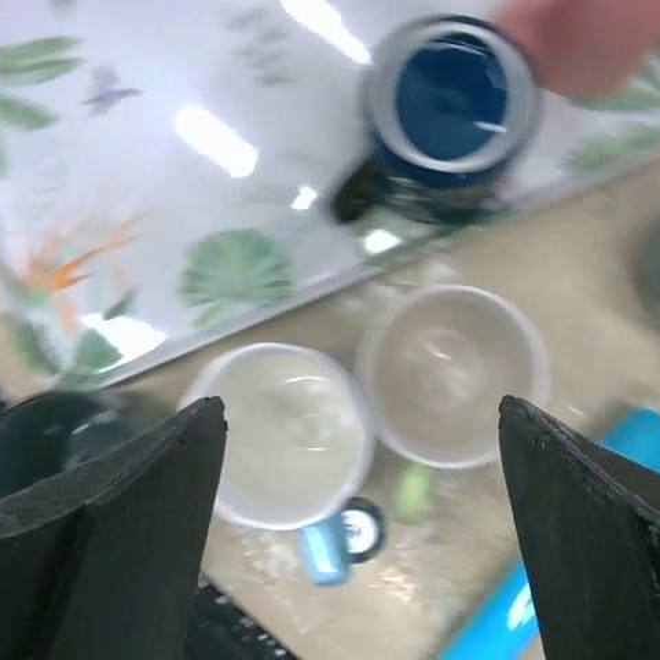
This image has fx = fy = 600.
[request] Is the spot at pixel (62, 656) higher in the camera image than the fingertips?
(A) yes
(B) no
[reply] (B)
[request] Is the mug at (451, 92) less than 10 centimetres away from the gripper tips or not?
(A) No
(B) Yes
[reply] (A)
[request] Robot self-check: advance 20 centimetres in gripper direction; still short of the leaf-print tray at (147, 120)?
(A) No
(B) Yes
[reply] (B)
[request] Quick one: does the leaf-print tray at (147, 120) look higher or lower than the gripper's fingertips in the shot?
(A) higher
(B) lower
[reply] (A)
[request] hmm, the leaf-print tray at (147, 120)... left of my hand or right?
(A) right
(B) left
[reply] (B)
